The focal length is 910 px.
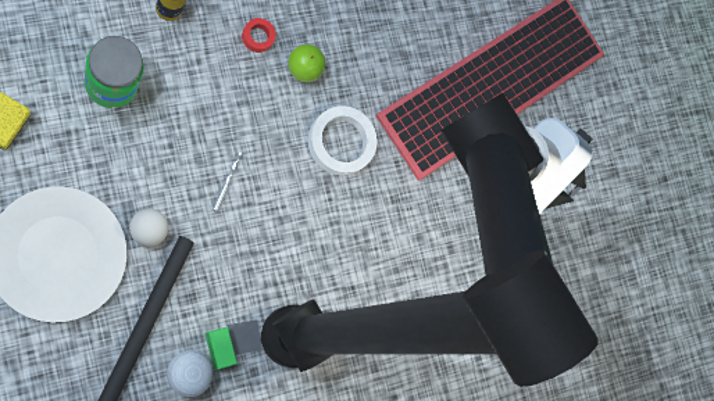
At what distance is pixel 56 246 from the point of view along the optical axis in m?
1.305

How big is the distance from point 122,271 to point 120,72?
11.41 inches

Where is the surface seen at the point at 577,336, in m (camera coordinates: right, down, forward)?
(0.160, 0.099, 0.677)

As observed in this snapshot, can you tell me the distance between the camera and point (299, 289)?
1.414m

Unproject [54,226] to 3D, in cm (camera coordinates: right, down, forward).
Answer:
(-44.3, 3.9, 130.8)

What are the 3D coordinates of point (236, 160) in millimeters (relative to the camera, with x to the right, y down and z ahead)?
(-187, -63, 1407)

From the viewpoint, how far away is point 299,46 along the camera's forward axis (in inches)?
56.56

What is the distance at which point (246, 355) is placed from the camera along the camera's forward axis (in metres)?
1.371

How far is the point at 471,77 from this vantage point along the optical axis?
1551 mm

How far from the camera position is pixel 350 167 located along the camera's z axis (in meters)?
1.448

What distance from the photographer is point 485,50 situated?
1.571 m

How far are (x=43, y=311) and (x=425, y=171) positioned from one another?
637mm

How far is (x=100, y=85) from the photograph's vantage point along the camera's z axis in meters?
1.269

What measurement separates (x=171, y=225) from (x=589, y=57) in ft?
2.607

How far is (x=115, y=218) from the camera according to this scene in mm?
1325
